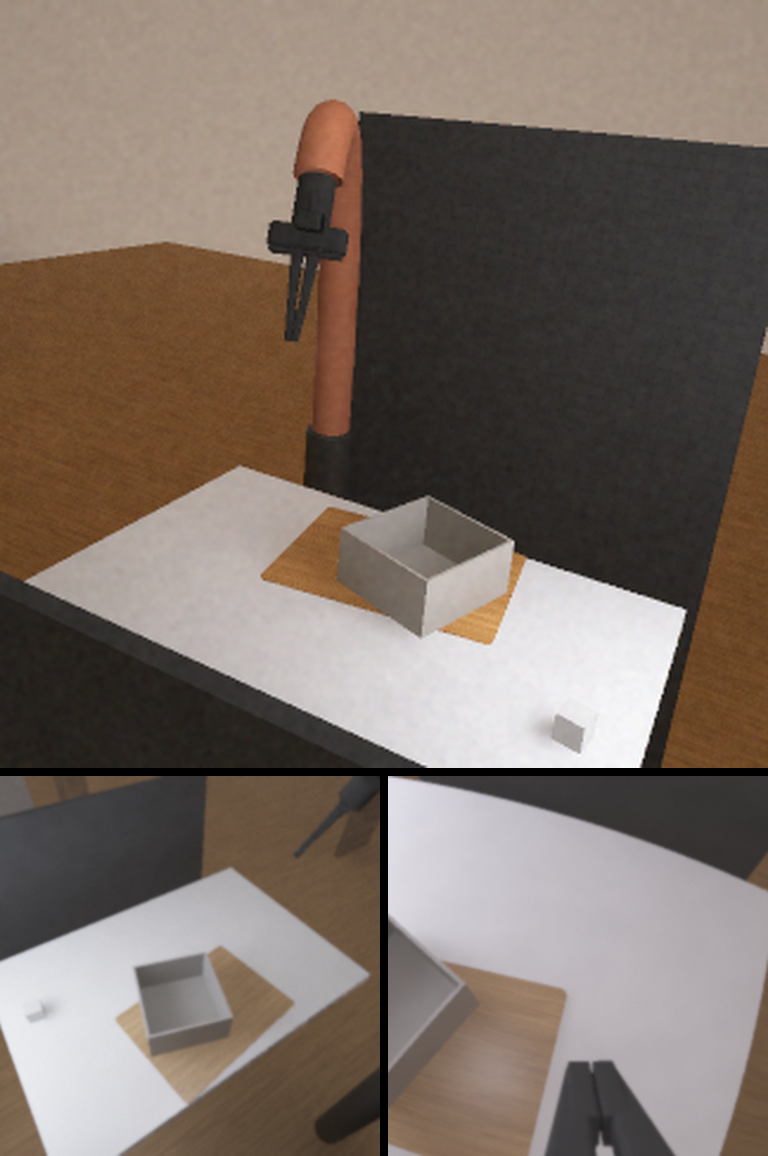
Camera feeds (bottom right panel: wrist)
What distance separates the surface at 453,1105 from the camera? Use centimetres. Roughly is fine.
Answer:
40 cm.
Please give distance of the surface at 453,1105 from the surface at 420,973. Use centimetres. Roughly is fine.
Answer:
16 cm.
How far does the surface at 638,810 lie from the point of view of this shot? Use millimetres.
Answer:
694 mm.
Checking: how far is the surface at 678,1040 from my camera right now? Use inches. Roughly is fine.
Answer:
17 in.
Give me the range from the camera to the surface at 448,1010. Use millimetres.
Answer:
372 mm.
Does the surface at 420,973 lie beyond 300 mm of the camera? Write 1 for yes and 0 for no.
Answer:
1
